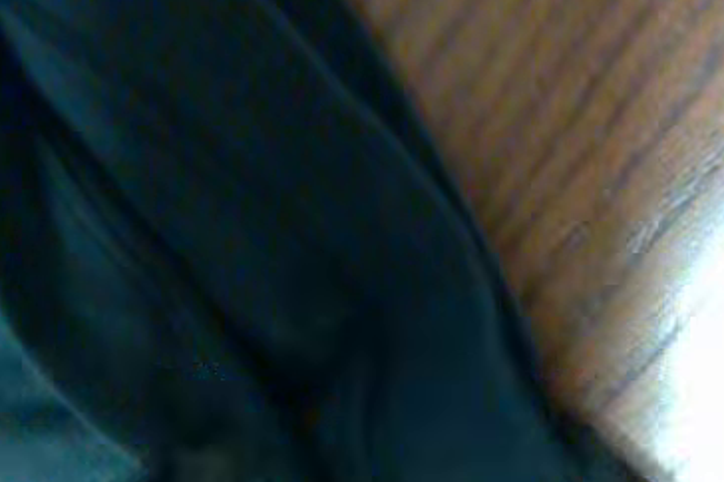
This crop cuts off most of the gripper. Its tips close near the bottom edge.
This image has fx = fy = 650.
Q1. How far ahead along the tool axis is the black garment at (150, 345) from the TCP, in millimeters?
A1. 10 millimeters

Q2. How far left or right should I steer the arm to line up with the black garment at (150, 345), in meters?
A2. 0.038 meters to the left

